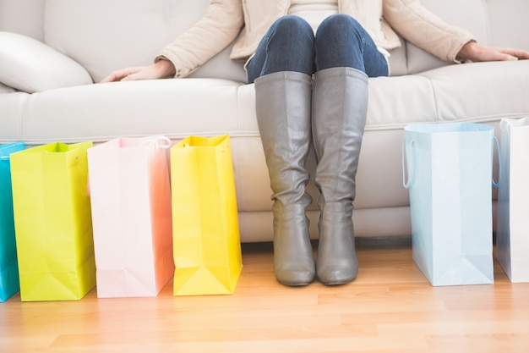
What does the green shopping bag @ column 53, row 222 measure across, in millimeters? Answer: 145 mm
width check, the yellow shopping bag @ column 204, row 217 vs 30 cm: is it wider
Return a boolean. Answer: false
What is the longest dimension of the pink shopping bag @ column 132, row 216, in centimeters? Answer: around 29.9 cm
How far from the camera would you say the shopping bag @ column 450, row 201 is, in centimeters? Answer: Around 169.8 cm.
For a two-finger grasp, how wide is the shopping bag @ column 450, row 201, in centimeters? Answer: Best guess: 15.2 cm.
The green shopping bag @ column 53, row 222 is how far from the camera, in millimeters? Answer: Close to 1739 mm.
